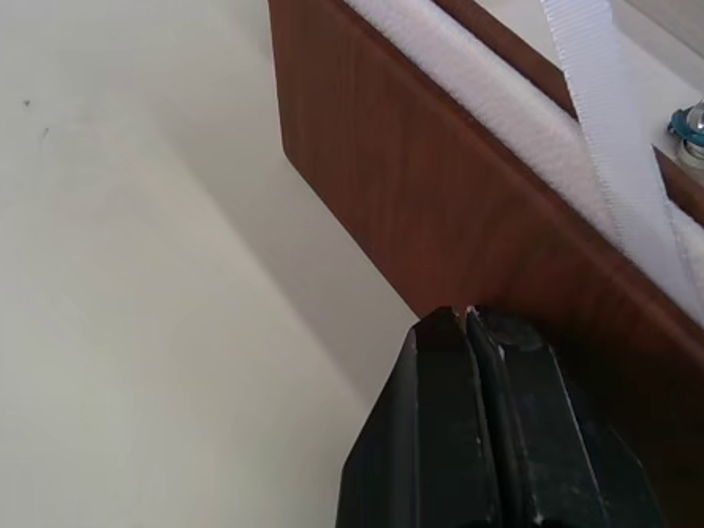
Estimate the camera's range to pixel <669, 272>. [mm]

69 millimeters

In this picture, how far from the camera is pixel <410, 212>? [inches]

4.1 inches

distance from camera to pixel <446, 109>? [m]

0.087 meters

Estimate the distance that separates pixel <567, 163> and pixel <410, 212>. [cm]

3.5 centimeters

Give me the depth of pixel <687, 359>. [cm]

6.8 centimeters

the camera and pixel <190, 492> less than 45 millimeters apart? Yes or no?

no

